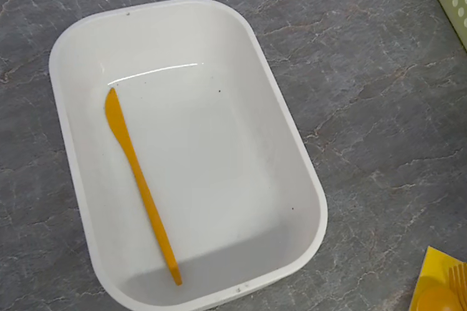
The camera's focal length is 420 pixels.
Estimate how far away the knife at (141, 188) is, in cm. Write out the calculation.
True size ≈ 17.7 cm
Endpoints: (107, 94), (174, 280)
Apparent size = √((174 - 107)² + (280 - 94)²) = 198 px
Depth = focal length × true size / apparent size = 420 × 17.7 / 198 = 37.5 cm
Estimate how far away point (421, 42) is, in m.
0.475
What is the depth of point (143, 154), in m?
0.372
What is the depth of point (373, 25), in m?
0.476
